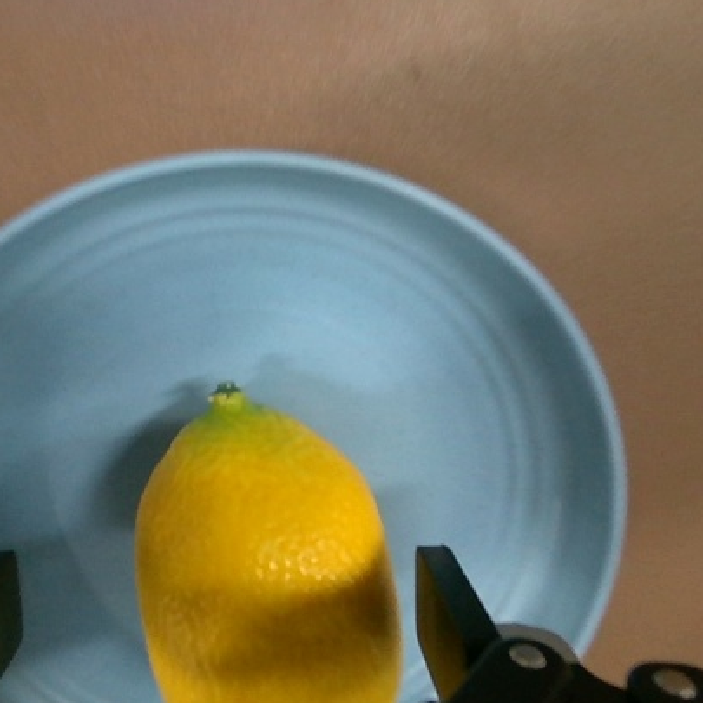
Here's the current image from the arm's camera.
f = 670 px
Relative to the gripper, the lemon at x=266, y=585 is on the right.
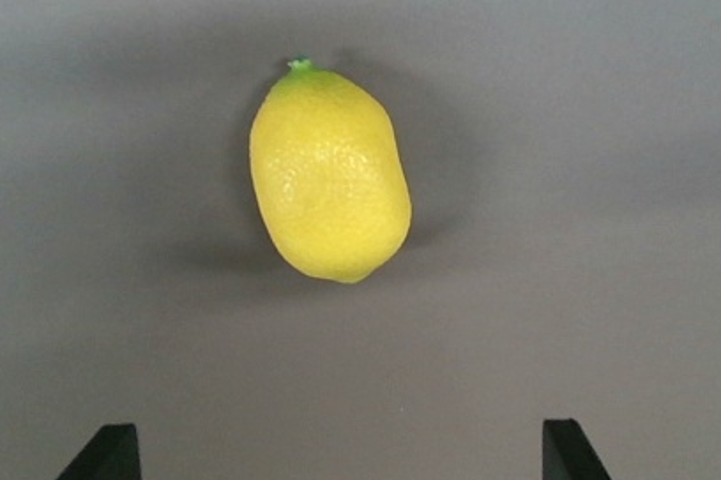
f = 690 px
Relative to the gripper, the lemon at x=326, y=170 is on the left.
